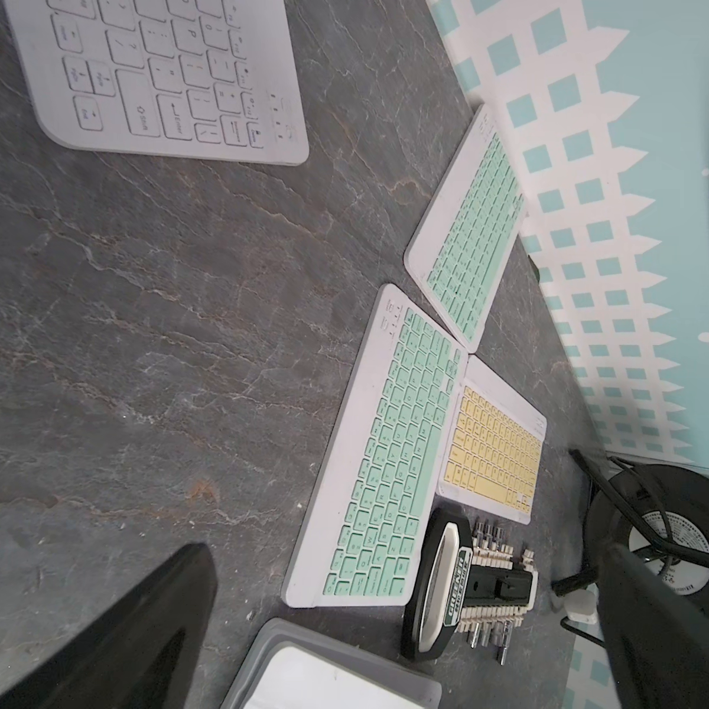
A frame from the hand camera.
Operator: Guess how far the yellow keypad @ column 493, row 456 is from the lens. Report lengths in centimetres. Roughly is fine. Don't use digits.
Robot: forty-nine centimetres
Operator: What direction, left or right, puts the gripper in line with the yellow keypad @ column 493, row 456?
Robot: right
